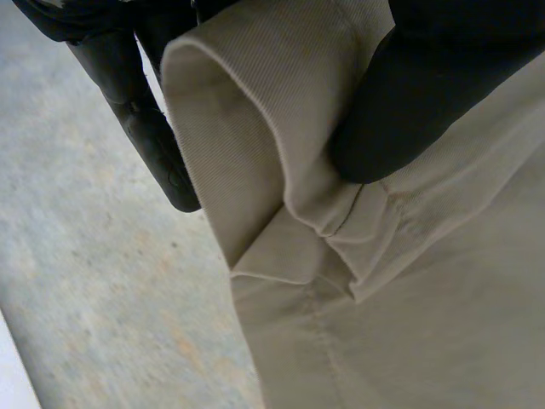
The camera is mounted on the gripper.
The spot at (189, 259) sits 63.5 centimeters from the camera.
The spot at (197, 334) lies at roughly 62.0 centimeters from the camera.
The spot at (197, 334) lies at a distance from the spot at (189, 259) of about 13.9 centimeters.
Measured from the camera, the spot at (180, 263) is 63.5 centimeters away.
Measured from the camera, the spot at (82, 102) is 67.2 centimeters away.
